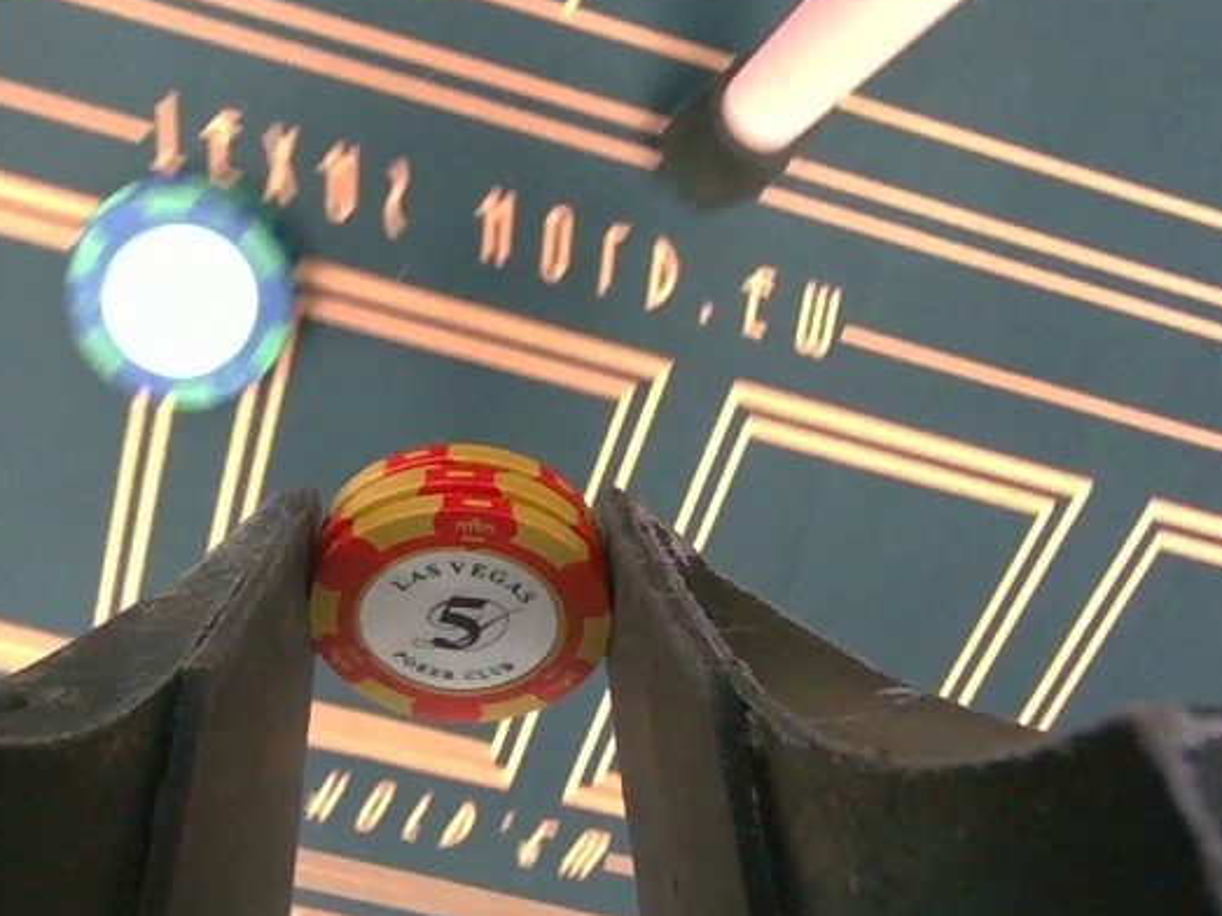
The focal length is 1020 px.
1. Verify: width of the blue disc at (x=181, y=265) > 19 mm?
yes
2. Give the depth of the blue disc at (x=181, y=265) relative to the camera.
179 mm
